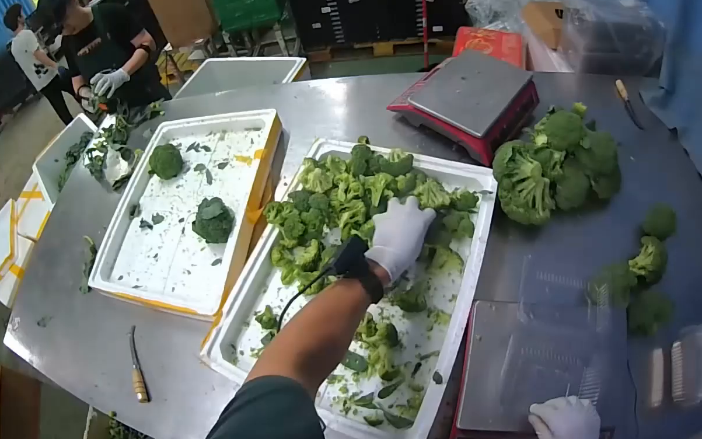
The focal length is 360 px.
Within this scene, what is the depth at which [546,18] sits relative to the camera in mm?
1140

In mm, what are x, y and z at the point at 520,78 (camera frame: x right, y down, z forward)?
(465, -373, 845)

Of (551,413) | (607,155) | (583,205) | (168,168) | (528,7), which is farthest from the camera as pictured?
(528,7)

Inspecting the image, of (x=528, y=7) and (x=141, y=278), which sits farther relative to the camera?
(x=528, y=7)

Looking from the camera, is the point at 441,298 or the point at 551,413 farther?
the point at 441,298

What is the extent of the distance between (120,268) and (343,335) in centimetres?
72.3

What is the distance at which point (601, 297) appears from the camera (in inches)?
20.08

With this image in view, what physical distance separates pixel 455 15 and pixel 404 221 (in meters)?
2.122

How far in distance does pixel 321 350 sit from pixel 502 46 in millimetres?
1412

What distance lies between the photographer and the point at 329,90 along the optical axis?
107.9 cm

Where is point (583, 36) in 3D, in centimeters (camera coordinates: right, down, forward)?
(76.3, -56.9, 87.2)

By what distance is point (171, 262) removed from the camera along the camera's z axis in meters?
0.814

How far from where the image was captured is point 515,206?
0.696 meters

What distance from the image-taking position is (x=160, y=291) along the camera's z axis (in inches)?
30.47

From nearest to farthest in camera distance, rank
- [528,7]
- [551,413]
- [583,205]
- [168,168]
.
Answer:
[551,413], [583,205], [168,168], [528,7]

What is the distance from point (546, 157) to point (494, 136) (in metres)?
0.149

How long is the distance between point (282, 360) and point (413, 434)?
30.5 cm

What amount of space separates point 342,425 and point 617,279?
0.558 m

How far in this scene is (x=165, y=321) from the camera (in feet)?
2.457

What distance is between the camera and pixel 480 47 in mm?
1309

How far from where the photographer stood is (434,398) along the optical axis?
1.780ft

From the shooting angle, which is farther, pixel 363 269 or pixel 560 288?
pixel 560 288

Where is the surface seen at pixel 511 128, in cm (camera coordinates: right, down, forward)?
(41.6, -22.5, 84.0)
